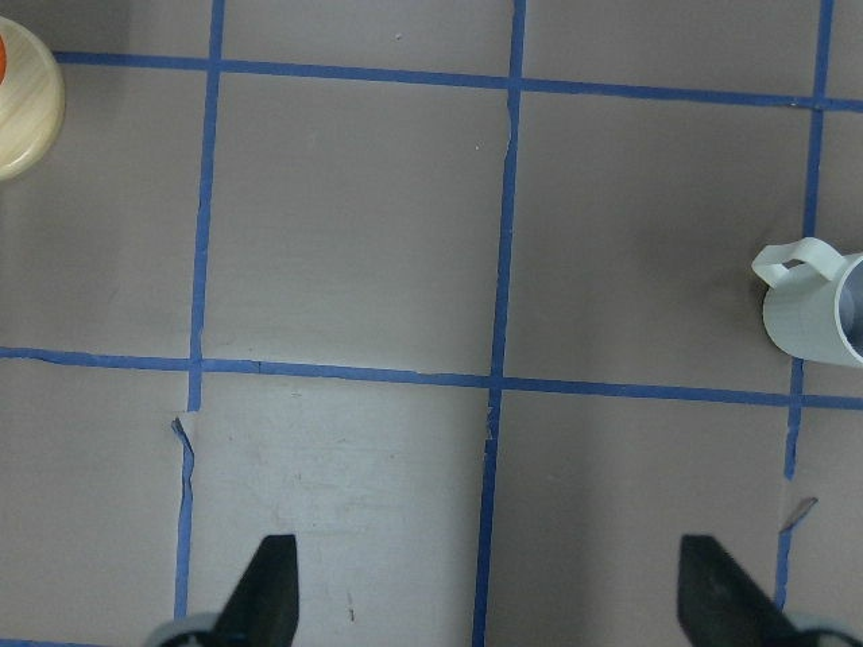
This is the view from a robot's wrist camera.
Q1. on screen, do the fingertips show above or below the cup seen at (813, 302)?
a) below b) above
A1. a

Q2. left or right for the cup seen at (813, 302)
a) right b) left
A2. a

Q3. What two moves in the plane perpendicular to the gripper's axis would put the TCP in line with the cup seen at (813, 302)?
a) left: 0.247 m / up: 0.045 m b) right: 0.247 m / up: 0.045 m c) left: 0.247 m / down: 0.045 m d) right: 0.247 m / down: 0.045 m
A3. b

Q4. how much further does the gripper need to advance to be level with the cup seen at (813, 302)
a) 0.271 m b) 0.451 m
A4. a

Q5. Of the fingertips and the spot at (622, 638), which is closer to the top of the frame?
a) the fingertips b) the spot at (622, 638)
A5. a

